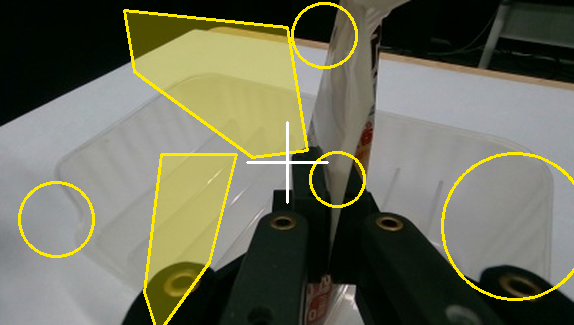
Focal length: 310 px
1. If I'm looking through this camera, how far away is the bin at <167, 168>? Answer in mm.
Roughly 231 mm
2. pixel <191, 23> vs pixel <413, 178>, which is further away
Pixel <191, 23>
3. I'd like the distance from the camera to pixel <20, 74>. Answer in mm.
Roughly 858 mm
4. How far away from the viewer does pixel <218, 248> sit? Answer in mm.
Roughly 213 mm
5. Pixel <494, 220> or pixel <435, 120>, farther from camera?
Pixel <435, 120>
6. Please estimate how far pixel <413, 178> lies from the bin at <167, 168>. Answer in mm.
Roughly 171 mm
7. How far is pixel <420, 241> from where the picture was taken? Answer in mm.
Roughly 64 mm
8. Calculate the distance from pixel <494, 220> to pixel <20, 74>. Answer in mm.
Roughly 1127 mm
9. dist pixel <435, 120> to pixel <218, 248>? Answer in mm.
Roughly 241 mm
